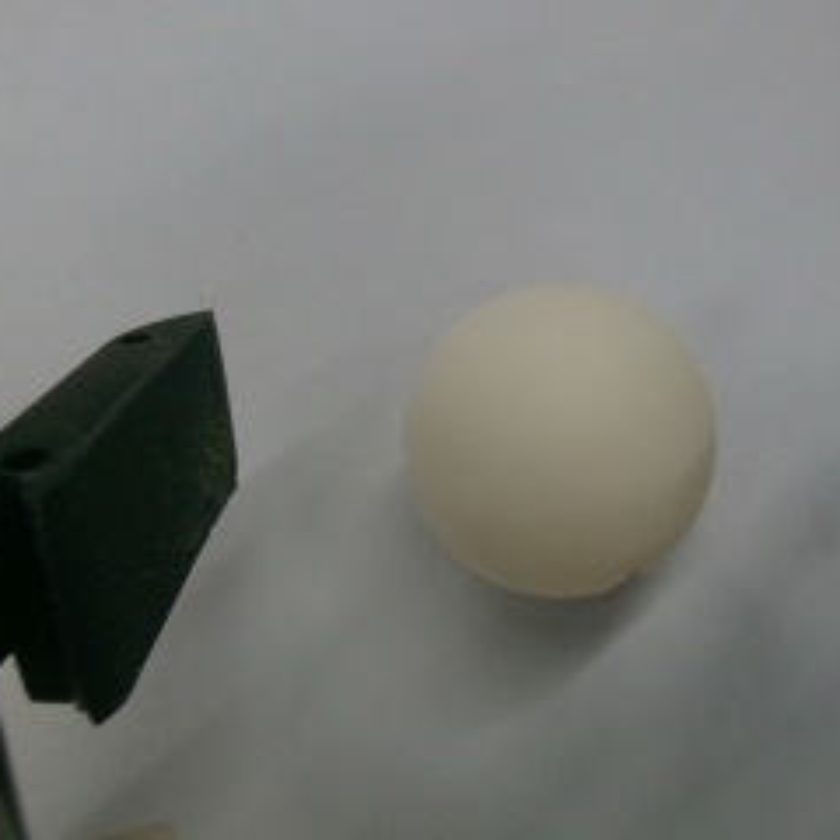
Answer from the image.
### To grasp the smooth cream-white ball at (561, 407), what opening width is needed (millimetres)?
37 millimetres

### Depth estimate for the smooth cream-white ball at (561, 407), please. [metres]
0.08 metres from the camera.

